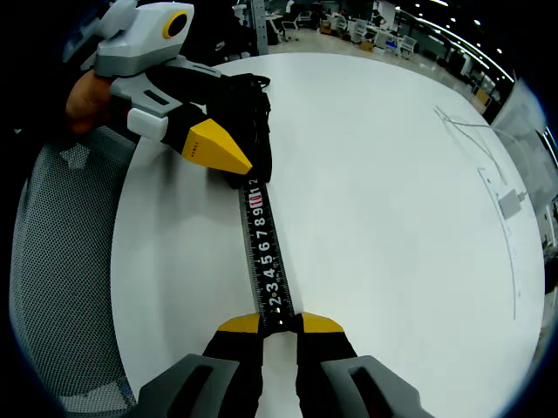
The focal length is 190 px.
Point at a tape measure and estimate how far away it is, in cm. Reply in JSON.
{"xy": [270, 286], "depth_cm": 11.1}
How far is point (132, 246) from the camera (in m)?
0.15
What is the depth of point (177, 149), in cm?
10.9
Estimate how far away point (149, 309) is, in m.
0.12
